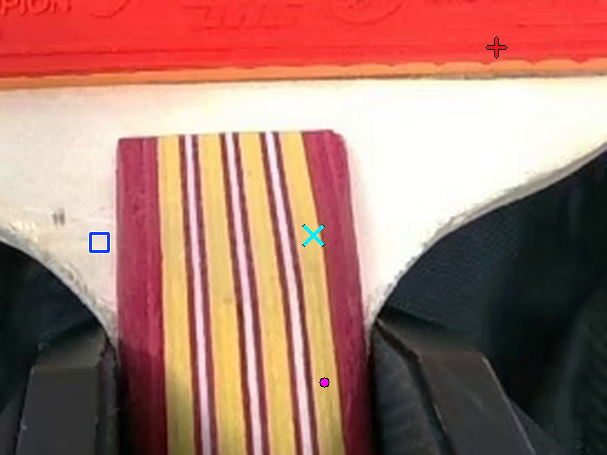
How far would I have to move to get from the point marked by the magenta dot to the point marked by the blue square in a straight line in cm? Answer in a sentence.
The distance from the point marked by the magenta dot to the point marked by the blue square is 2.9 cm.
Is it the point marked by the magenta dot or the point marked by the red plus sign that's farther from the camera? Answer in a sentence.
For the point marked by the magenta dot versus the point marked by the red plus sign, the deeper object is the point marked by the red plus sign.
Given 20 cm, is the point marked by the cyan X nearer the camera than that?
yes
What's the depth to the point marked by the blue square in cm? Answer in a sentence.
The range from the camera to the point marked by the blue square is 9.3 cm.
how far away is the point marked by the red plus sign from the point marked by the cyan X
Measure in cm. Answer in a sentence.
The vector from the point marked by the cyan X to the point marked by the red plus sign has a length of 3.6 cm.
